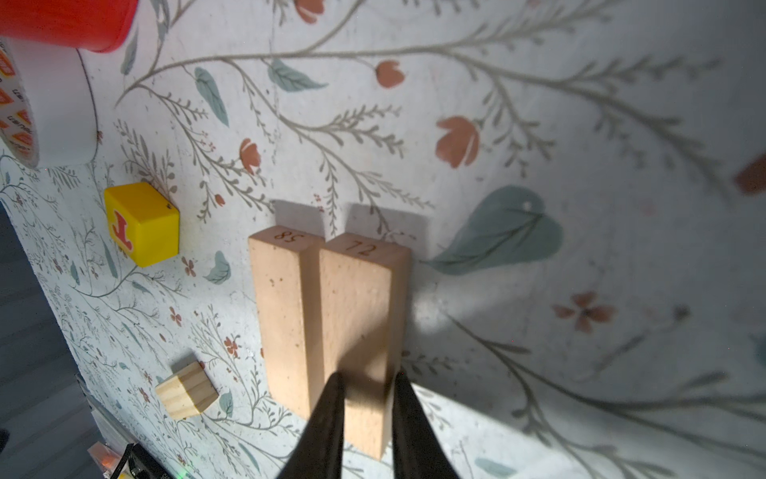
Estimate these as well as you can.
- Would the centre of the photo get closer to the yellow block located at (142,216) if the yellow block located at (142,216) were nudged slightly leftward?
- no
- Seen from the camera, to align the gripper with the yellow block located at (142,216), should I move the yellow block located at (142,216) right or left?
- right
